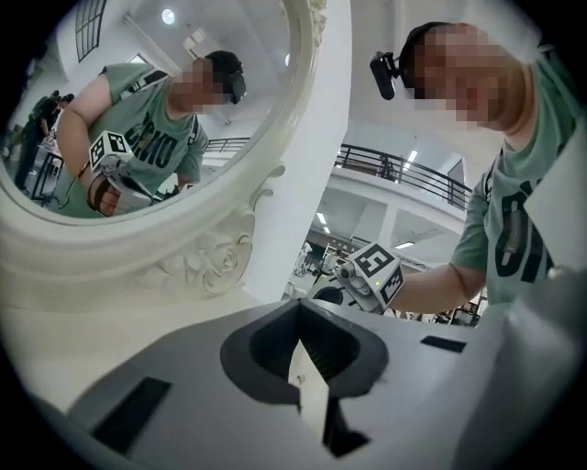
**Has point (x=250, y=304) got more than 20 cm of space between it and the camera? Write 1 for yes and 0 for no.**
1

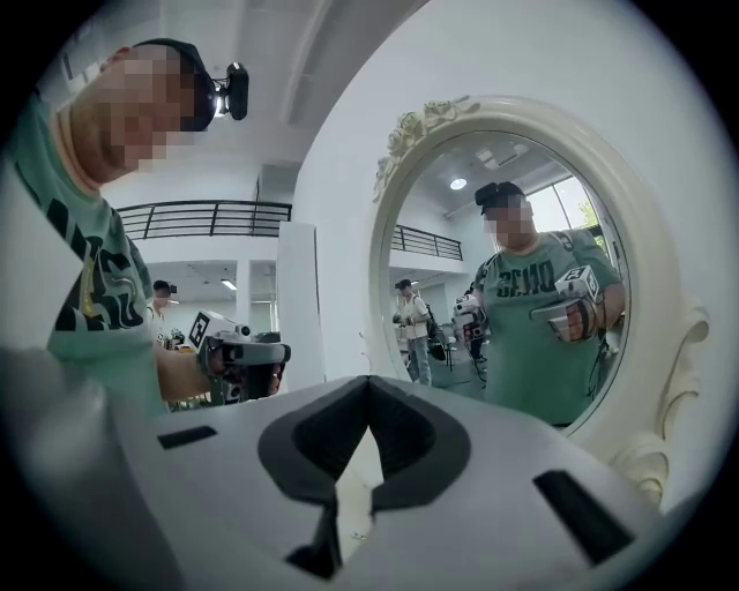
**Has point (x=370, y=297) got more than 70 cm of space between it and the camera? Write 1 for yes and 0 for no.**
0

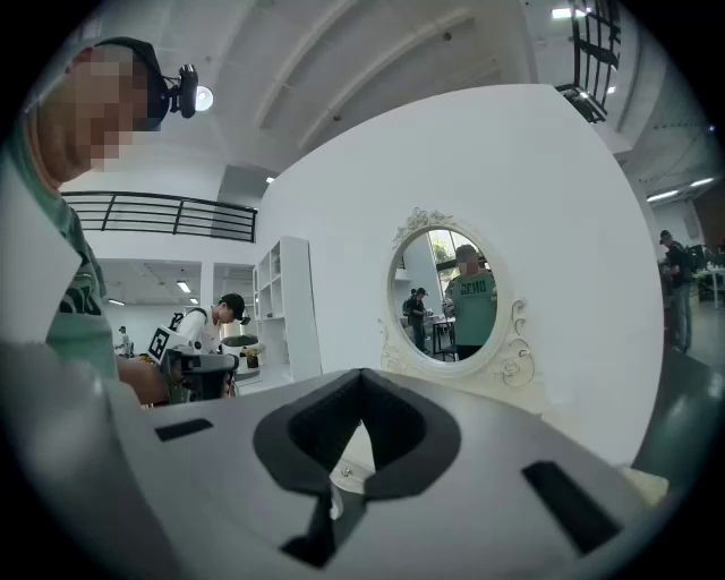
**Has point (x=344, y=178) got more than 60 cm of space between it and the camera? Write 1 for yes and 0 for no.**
1

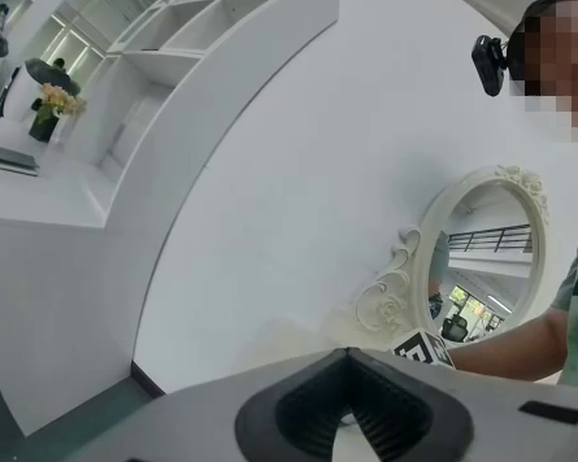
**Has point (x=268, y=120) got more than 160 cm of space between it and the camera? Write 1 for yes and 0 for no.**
0

